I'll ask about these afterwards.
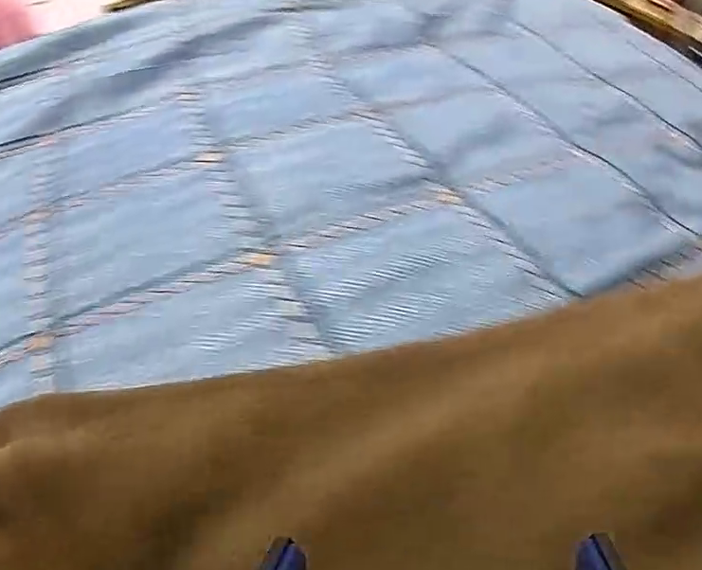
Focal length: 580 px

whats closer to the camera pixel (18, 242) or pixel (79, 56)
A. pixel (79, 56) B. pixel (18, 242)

B. pixel (18, 242)

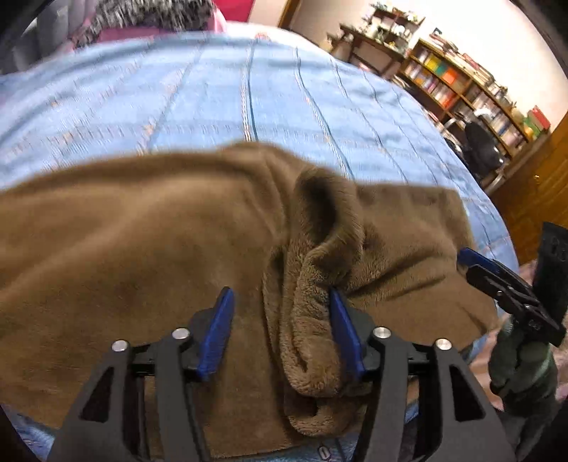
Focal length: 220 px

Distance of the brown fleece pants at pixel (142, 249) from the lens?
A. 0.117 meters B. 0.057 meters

A. 0.117 meters

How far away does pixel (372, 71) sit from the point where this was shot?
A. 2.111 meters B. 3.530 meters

A. 2.111 meters

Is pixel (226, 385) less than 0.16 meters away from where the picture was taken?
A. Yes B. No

A. Yes

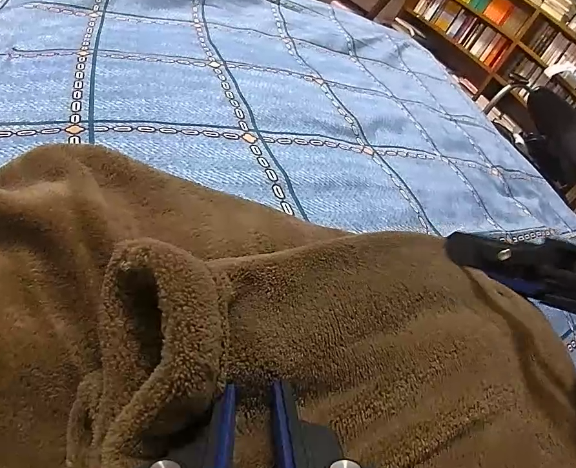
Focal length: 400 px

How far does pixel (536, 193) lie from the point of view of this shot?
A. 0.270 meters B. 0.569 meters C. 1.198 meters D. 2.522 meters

B. 0.569 meters

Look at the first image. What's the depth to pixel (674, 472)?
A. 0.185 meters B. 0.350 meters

A. 0.185 meters

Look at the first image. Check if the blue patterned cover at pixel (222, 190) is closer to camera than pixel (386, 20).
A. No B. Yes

B. Yes

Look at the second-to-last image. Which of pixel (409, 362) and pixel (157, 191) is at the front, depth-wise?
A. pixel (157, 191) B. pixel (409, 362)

B. pixel (409, 362)

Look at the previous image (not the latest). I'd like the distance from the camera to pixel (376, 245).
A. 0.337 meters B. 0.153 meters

B. 0.153 meters

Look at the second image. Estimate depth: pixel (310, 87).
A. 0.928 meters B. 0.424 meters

B. 0.424 meters

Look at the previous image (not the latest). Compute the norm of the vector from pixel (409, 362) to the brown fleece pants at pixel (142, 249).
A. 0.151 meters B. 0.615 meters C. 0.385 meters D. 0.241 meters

A. 0.151 meters

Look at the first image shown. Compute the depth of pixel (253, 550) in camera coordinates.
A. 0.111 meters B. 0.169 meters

B. 0.169 meters

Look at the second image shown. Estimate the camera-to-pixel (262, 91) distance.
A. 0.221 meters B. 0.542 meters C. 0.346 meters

C. 0.346 meters

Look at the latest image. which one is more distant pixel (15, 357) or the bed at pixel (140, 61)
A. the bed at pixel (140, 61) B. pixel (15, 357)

A. the bed at pixel (140, 61)

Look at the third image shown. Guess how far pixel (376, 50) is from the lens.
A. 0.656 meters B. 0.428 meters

A. 0.656 meters

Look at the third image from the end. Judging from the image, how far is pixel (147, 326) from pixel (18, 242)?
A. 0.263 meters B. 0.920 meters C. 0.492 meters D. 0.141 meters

D. 0.141 meters

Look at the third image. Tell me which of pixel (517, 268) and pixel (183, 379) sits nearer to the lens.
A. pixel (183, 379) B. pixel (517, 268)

A. pixel (183, 379)

